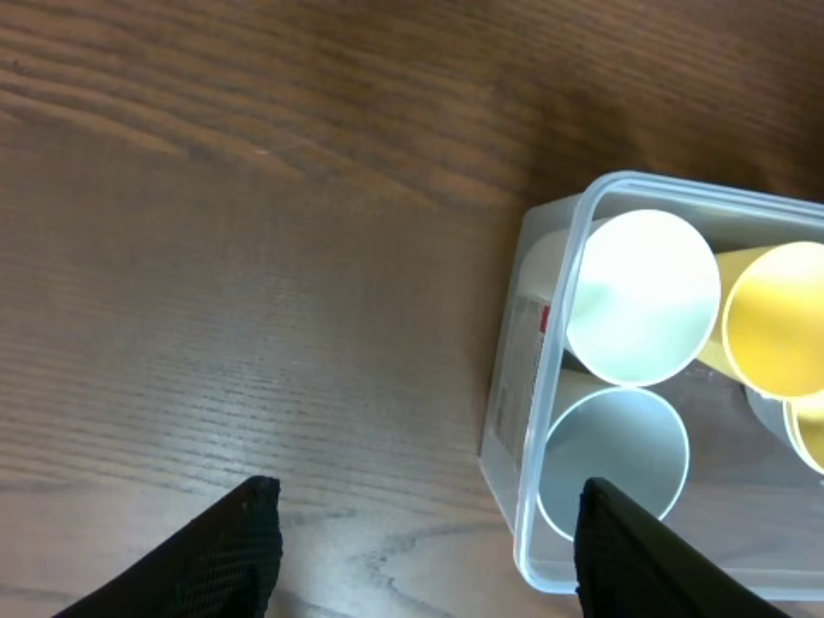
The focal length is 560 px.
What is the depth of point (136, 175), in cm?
28.1
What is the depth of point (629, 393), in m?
0.265
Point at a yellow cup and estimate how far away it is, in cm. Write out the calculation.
Pixel: (787, 342)
Edge pixels: (776, 396), (802, 243)
Size in pixels = sqrt((802 - 776)^2 + (396 - 243)^2) = 155 px
Physical size ≈ 7.3 cm
Depth = focal length * physical size / size in pixels = 560 * 7.3 / 155 = 26.4 cm
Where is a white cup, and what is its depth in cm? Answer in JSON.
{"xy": [618, 440], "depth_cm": 29.6}
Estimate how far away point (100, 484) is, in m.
0.299
